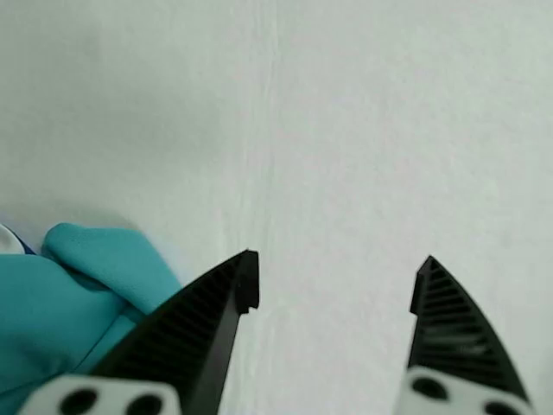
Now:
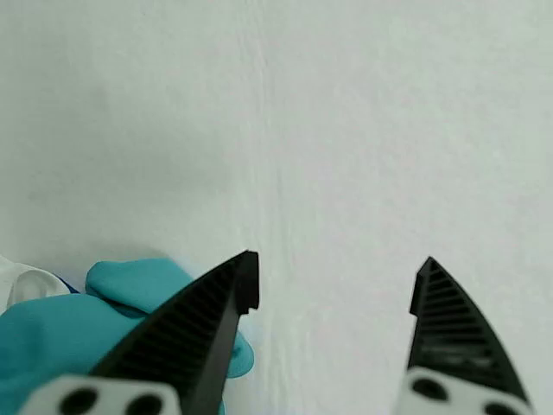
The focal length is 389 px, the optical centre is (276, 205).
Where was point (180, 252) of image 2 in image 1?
[152, 227]
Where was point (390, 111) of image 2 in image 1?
[396, 120]
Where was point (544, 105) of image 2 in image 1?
[544, 144]
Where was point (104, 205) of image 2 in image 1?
[75, 161]
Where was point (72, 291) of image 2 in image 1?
[27, 251]
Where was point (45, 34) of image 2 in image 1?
out of view
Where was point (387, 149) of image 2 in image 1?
[386, 158]
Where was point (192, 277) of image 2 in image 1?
[161, 255]
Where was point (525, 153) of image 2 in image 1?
[517, 187]
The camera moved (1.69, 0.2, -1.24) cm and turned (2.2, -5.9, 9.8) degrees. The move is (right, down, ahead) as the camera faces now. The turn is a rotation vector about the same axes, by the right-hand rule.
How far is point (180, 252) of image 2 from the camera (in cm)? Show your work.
In image 1: (152, 227)
Lens distortion: small
With the camera's turn undone = (152, 227) rotated by (-2.2, 5.9, -9.8) degrees = (201, 258)
Parallax in x = 201 - 180 = 21 px
Pixels from centre = 201 - 276 = -75 px
Depth = (focal length * move right - pixels from centre * move ahead) / parallax = (389 * 1.69 - (-75) * (-1.24)) / 21 = (657.41 - 93) / 21 = 564.41 / 21 = 26.9 cm
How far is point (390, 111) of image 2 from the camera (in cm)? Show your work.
In image 1: (396, 120)
Lens distortion: small
With the camera's turn undone = (396, 120) rotated by (-2.2, 5.9, -9.8) degrees = (424, 110)
Parallax in x = 424 - 390 = 34 px
Pixels from centre = 424 - 276 = 148 px
Depth = (focal length * move right - pixels from centre * move ahead) / parallax = (389 * 1.69 - 148 * (-1.24)) / 34 = (657.41 - (-183.52)) / 34 = 840.93 / 34 = 24.7 cm
